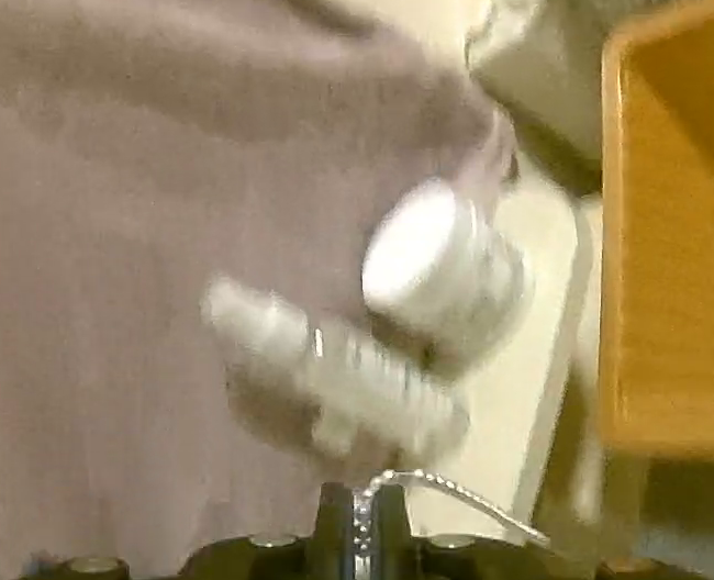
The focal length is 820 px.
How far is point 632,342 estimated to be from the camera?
0.35 meters

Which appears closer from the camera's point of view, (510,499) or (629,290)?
(510,499)

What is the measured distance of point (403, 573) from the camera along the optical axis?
0.10m

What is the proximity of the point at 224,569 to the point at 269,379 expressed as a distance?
26.0 cm

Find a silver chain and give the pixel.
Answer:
[456,492]

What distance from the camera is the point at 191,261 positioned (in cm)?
34.2

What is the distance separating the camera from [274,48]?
0.38m

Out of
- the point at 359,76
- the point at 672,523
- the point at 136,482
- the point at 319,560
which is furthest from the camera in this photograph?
the point at 359,76

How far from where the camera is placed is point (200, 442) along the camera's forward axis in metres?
0.33

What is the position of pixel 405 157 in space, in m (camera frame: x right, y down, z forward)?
(0.025, -0.069, 0.421)

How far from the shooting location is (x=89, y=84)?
32.4cm

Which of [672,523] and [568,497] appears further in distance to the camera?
[568,497]

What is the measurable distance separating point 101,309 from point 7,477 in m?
0.08

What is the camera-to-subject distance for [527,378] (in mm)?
344

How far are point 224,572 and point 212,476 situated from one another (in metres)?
0.24

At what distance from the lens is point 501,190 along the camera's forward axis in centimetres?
44.2

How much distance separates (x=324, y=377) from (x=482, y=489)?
0.265 feet

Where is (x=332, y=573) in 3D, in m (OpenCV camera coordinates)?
(-0.003, 0.036, 0.101)

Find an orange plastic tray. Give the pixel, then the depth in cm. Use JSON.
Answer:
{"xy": [631, 224], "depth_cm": 36.6}
